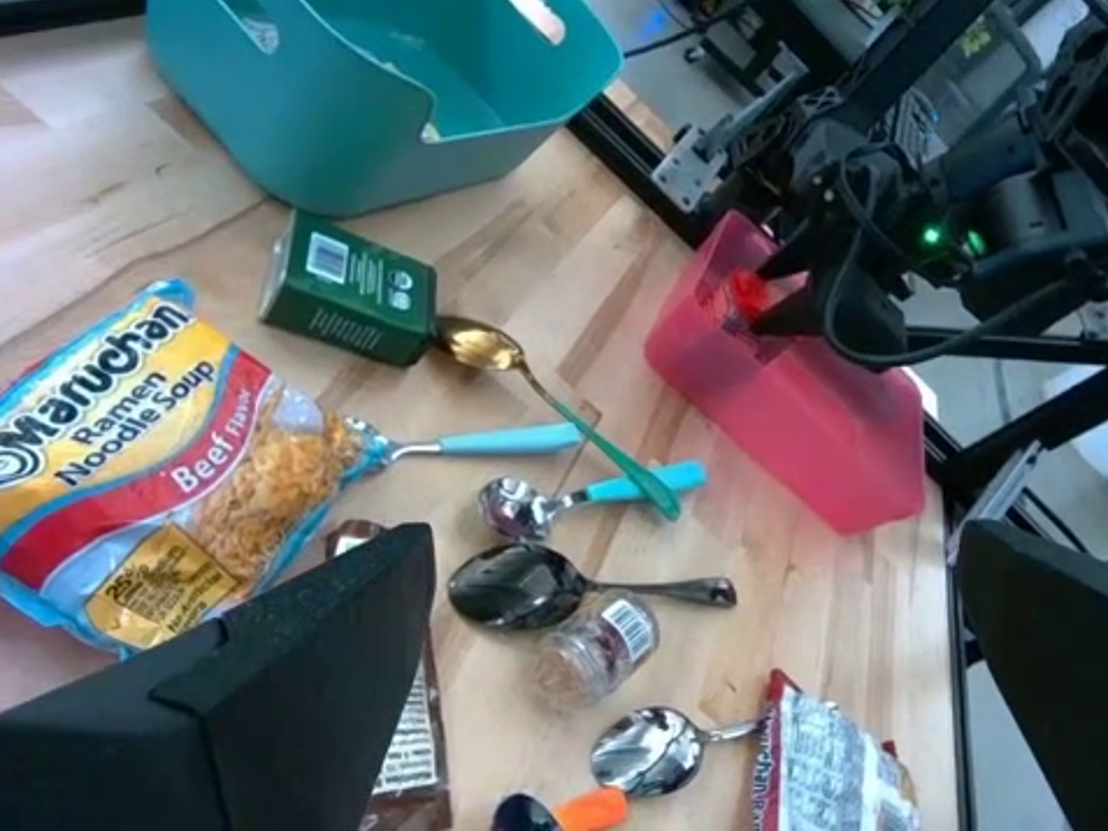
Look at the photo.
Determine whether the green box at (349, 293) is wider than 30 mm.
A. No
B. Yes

B

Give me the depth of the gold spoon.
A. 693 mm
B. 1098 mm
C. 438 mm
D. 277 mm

C

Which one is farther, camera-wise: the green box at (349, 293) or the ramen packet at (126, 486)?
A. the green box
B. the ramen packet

A

